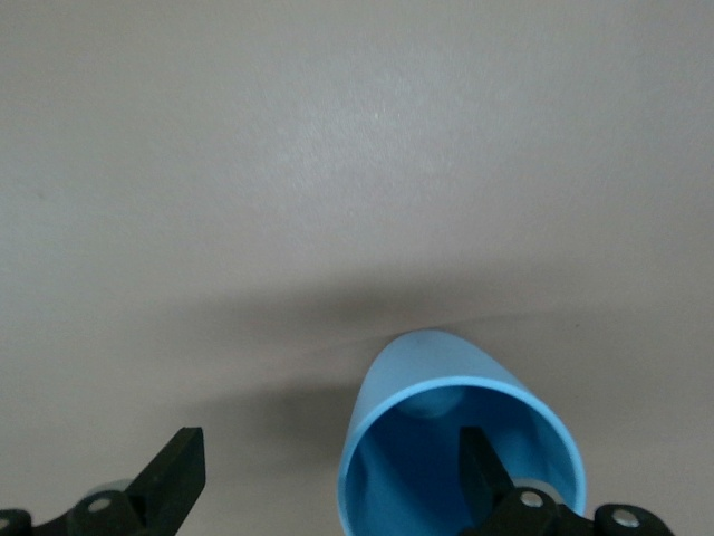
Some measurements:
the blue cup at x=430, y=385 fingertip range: 2.0 in
